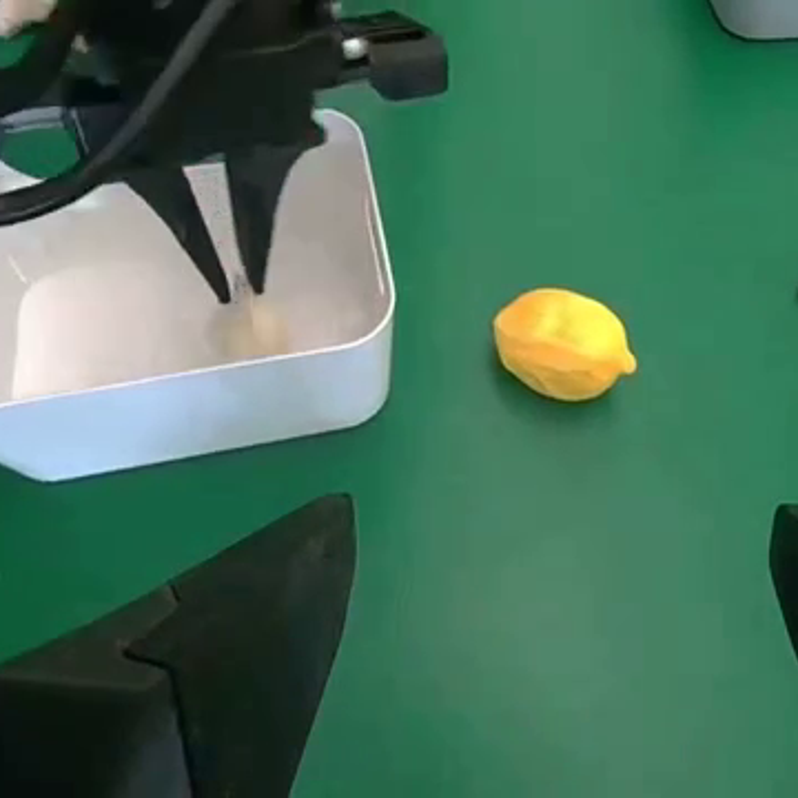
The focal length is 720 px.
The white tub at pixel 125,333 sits 33.3 cm from the gripper's fingertips.
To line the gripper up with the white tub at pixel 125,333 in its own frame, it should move 20.5 cm to the left and 4.0 cm down.
